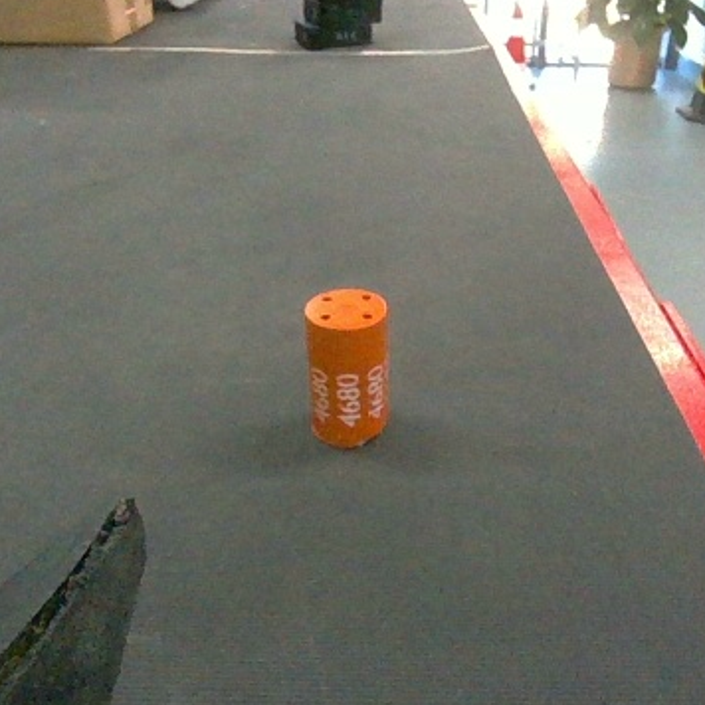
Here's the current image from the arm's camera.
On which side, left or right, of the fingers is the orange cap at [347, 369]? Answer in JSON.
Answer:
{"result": "left"}
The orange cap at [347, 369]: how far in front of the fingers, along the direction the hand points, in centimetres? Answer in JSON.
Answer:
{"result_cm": 27.8}
